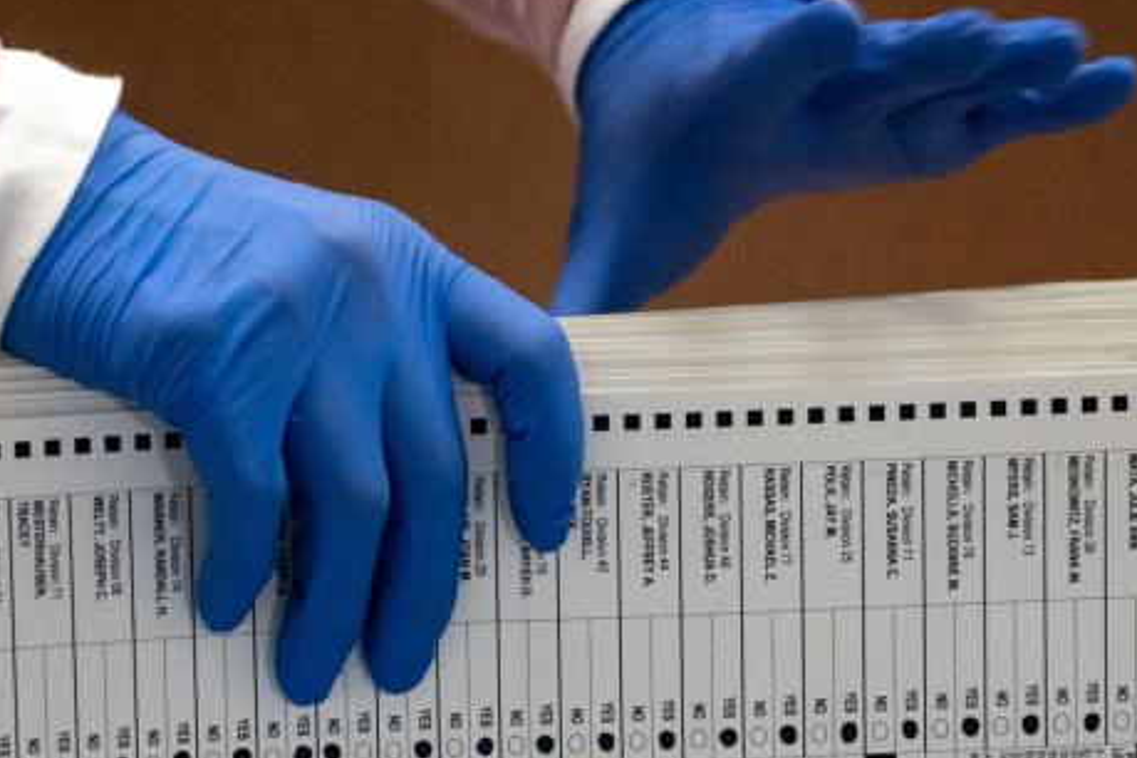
If you measured straight from the white shirt cuff at x=11, y=191 to the blue nitrile glove at x=788, y=115 with a ruler, what would you get? Roughly is fine. Reply in plain English.

The segment joining the white shirt cuff at x=11, y=191 and the blue nitrile glove at x=788, y=115 has a length of 24 cm.

Give me the range from the camera to the white shirt cuff at x=11, y=191. Roughly is fine. Reply in plain English.

From the viewpoint of this photo, the white shirt cuff at x=11, y=191 is 109 cm away.

Give me the range from the camera to the blue nitrile glove at x=788, y=115. Roughly is fine. Reply in plain English.

From where the picture was taken, the blue nitrile glove at x=788, y=115 is about 124 cm away.

How far is the spot at pixel x=771, y=637 to the spot at pixel x=216, y=593? Roughly is fine. Reply in plain English.

The spot at pixel x=771, y=637 and the spot at pixel x=216, y=593 sit about 12 cm from each other.

how far away is the spot at pixel x=1081, y=184 from the spot at pixel x=315, y=243
Roughly is fine. Reply in plain English.

As the crow flies, the spot at pixel x=315, y=243 to the spot at pixel x=1081, y=184 is 67 cm.

Which is further off, the spot at pixel x=1081, y=184 or the spot at pixel x=771, y=637? Reply in plain English.

Depth comparison of the spot at pixel x=1081, y=184 and the spot at pixel x=771, y=637: the farther is the spot at pixel x=1081, y=184.

